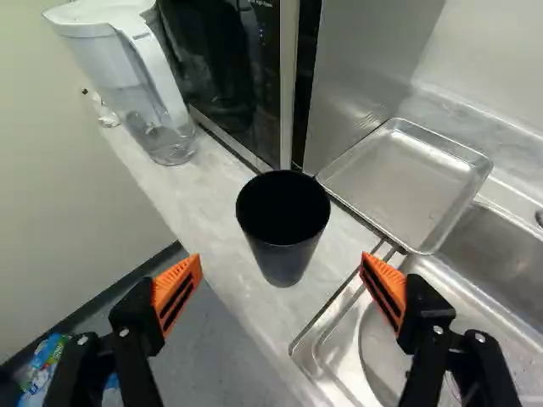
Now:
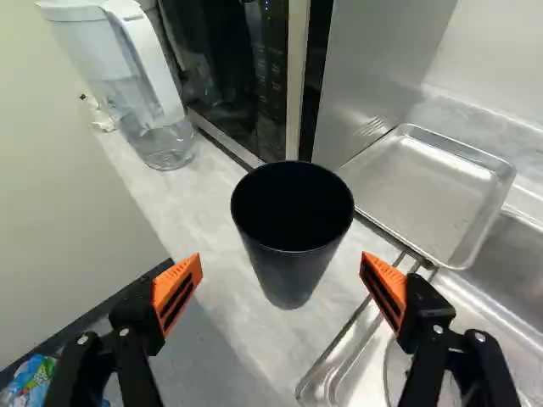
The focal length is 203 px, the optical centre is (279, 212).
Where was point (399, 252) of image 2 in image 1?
[378, 239]
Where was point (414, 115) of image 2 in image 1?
[404, 108]
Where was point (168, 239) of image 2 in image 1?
[178, 229]
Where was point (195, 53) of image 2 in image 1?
[195, 55]
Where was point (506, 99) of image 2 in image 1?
[489, 96]
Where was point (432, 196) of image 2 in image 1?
[413, 188]
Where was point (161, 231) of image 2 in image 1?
[171, 222]
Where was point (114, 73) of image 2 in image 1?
[123, 81]
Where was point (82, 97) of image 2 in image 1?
[84, 91]
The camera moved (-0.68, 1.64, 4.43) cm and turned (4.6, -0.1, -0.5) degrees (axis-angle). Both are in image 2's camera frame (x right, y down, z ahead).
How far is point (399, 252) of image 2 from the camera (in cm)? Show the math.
In image 1: (378, 239)
Lens distortion: small
Without the rotation = (378, 239) rotated by (-4.6, 0.1, 0.5) degrees = (380, 257)
Shift in x = 380 − 399 = -19 px
Pixels from centre = 380 − 279 = 101 px
Depth = (focal length × move right − pixels from centre × move ahead) ÷ shift = (203 × (-0.68) − 101 × 4.43) ÷ (-19) = (-138.04 − 447.43) ÷ (-19) = -585.47 ÷ (-19) = 30.8 cm
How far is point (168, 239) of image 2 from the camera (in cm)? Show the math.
In image 1: (178, 229)
Lens distortion: small
Without the rotation = (178, 229) rotated by (-4.6, 0.1, 0.5) degrees = (177, 245)
Shift in x = 177 − 168 = 9 px, too small to triangulate
Depth ≈ 33.9 cm
